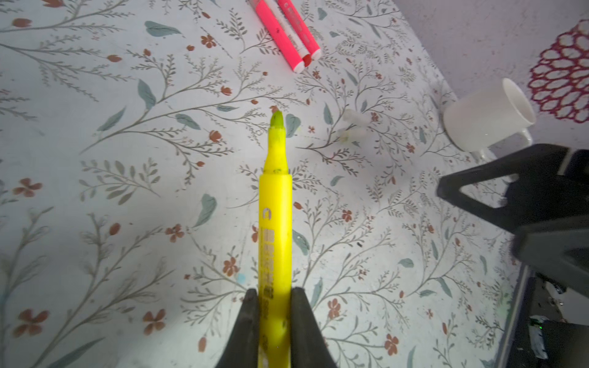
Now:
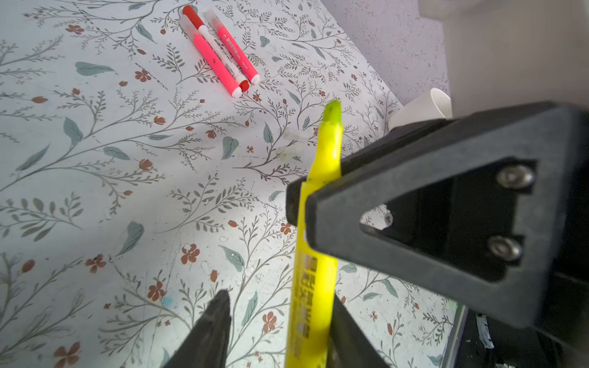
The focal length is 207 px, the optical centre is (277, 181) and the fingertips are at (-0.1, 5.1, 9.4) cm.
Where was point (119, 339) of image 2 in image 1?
[199, 310]
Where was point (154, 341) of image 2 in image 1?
[231, 316]
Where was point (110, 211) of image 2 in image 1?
[185, 181]
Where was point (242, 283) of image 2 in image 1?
[308, 267]
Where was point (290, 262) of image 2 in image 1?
[351, 250]
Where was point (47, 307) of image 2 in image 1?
[134, 271]
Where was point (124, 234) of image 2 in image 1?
[199, 205]
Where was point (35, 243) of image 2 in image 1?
[119, 207]
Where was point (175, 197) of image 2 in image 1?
[244, 172]
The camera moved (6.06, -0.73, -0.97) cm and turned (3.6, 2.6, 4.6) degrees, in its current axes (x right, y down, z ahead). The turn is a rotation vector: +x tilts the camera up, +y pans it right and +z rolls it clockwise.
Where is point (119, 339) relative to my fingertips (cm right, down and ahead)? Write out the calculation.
In image 1: (199, 310)
Lens distortion: small
With the camera's turn undone = (199, 310) rotated by (-3.6, -2.6, -4.6) degrees = (196, 338)
Disparity in x = 196 - 119 = 77 px
Pixels from centre = 196 - 277 = -81 px
Depth = (focal length · move right - pixels from centre · move ahead) / disparity = (207 · 6.06 - (-81) · (-0.97)) / 77 = (1254.42 - 78.57) / 77 = 1175.85 / 77 = 15.3 cm
Right of the camera ≈ -11.7 cm
Down from the camera ≈ 11.0 cm
From the fingertips = (right, down, depth) - fingertips = (-11.7, 11.0, 15.3) - (-0.1, 5.1, 9.4) = (-11.6, 5.9, 5.9) cm
Between the fingers? no
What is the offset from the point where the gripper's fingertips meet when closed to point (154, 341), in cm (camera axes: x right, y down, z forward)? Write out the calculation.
In image 1: (231, 316)
Lens distortion: small
With the camera's turn undone = (231, 316) rotated by (-3.6, -2.6, -4.6) degrees = (231, 341)
Disparity in x = 231 - 154 = 77 px
Pixels from centre = 231 - 277 = -46 px
Depth = (focal length · move right - pixels from centre · move ahead) / disparity = (207 · 6.06 - (-46) · (-0.97)) / 77 = (1254.42 - 44.62) / 77 = 1209.8 / 77 = 15.7 cm
Right of the camera ≈ -9.3 cm
Down from the camera ≈ 11.4 cm
From the fingertips = (right, down, depth) - fingertips = (-9.3, 11.4, 15.7) - (-0.1, 5.1, 9.4) = (-9.2, 6.3, 6.3) cm
Between the fingers? no
